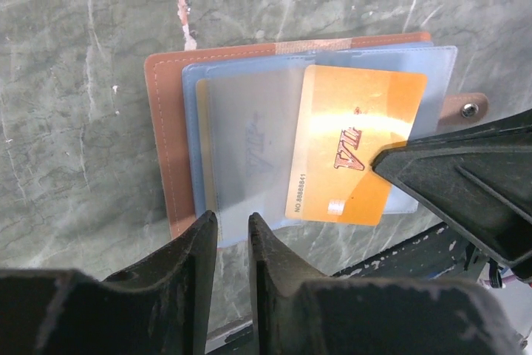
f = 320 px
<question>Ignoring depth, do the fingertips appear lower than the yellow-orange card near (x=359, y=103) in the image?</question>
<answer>yes</answer>
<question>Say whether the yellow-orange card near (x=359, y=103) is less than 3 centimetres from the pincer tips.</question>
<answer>no</answer>
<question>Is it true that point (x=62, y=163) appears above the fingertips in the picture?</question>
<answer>yes</answer>
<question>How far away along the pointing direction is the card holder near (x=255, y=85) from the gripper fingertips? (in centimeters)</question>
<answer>around 4.0 centimetres</answer>
